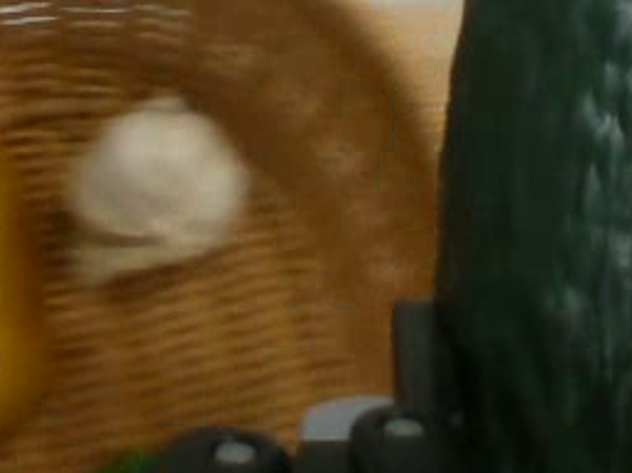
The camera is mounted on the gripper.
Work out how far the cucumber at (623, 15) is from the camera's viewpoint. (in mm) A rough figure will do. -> Measured from the camera, the cucumber at (623, 15) is 151 millimetres away.
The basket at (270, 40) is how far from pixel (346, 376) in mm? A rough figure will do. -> As the crow flies, pixel (346, 376) to the basket at (270, 40) is 103 millimetres.
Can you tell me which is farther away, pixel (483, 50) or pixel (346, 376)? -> Measured from the camera, the farther of pixel (483, 50) and pixel (346, 376) is pixel (346, 376).
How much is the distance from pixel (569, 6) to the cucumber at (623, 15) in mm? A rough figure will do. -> distance from pixel (569, 6) to the cucumber at (623, 15) is roughly 6 millimetres
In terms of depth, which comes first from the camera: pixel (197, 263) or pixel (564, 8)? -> In the comparison between pixel (197, 263) and pixel (564, 8), the closer to the camera is pixel (564, 8).
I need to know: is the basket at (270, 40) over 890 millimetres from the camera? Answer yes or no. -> No
